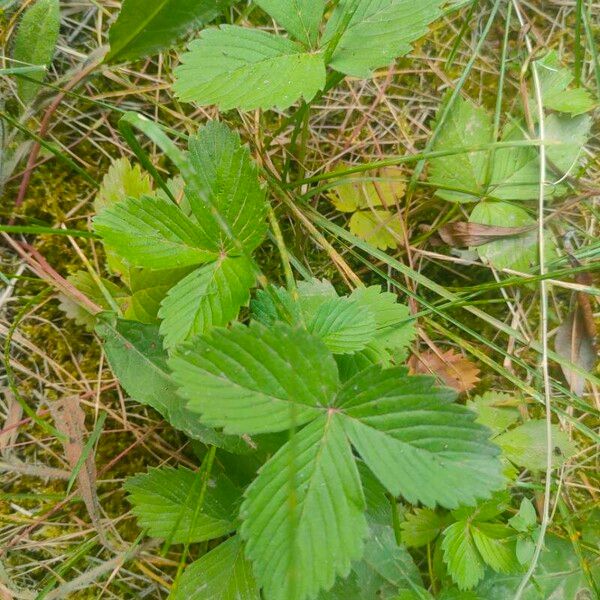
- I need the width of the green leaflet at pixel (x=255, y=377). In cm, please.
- 2.6 cm.
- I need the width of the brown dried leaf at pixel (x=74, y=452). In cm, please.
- 0.7 cm.
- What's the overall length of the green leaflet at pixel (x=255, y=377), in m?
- 0.039 m.
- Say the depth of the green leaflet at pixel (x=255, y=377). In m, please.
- 0.209 m.
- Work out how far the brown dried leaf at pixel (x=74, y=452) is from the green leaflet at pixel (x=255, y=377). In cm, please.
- 7.4 cm.
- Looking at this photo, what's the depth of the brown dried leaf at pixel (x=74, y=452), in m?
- 0.253 m.
